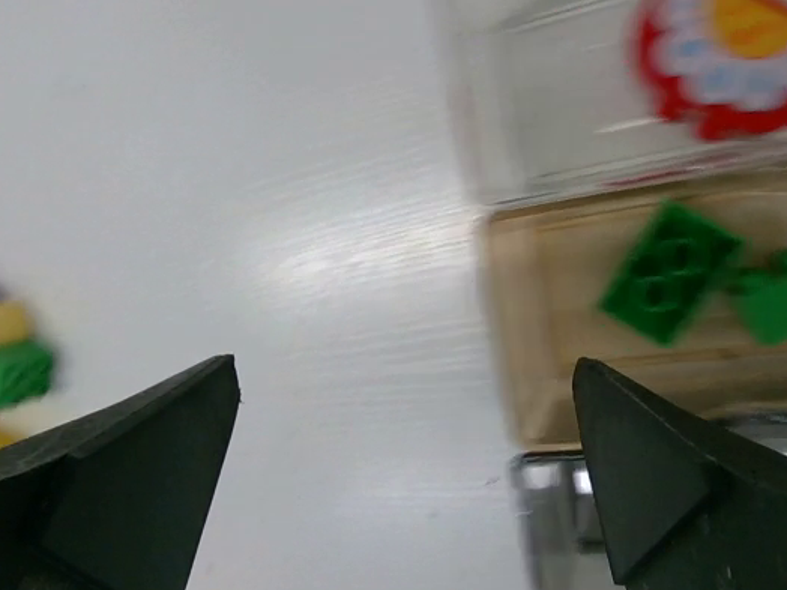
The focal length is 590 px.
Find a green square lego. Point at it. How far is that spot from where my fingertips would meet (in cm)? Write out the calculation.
Where the fingertips would meet: at (403, 371), depth ~ 14.9 cm
Green square lego: at (14, 374), depth ~ 32.8 cm
Ahead = object depth - fingertip depth = 32.8 - 14.9 = 17.9 cm
Right of the fingertips ~ -22.6 cm
Down from the fingertips ~ 2.5 cm
Straight-line distance = sqrt(ahead**2 + right**2 + down**2) = sqrt(17.9**2 + (-22.6)**2 + 2.5**2) = 28.9 cm
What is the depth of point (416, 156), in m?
0.257
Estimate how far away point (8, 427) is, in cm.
36.6
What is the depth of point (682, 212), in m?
0.205
